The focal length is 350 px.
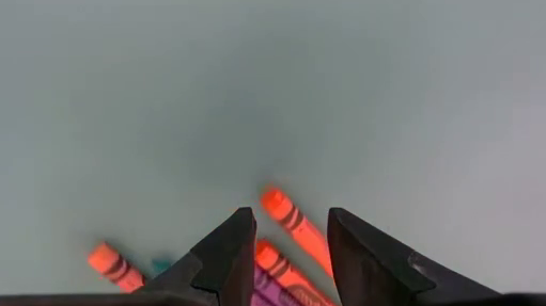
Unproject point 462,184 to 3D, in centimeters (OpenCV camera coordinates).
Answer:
(7.0, 1.2, 13.1)

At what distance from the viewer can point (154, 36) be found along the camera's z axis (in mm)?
93

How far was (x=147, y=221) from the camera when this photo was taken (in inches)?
4.42

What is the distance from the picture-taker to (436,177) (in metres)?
0.127

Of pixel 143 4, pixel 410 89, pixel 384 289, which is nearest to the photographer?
pixel 384 289

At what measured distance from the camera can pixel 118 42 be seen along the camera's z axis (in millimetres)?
92

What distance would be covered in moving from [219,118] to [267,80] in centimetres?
1.8

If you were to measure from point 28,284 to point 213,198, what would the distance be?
0.070 meters

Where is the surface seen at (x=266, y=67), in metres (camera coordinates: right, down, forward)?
(-0.002, -0.025, 0.102)

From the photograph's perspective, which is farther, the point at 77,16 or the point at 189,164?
the point at 189,164

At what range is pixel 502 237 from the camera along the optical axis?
0.472 ft

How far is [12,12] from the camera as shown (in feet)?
0.278

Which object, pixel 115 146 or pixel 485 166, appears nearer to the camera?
pixel 115 146

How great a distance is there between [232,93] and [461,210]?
0.099m

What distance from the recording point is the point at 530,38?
114mm

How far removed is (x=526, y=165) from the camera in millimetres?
133

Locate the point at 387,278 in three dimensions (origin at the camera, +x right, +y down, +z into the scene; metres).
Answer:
(0.022, 0.024, 0.066)

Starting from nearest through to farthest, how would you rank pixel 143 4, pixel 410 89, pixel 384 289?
pixel 384 289, pixel 143 4, pixel 410 89

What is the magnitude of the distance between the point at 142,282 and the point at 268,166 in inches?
2.28

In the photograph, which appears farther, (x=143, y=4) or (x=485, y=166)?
(x=485, y=166)

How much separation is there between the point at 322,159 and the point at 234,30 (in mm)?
49

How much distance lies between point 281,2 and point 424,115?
60 mm

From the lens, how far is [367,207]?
0.415ft
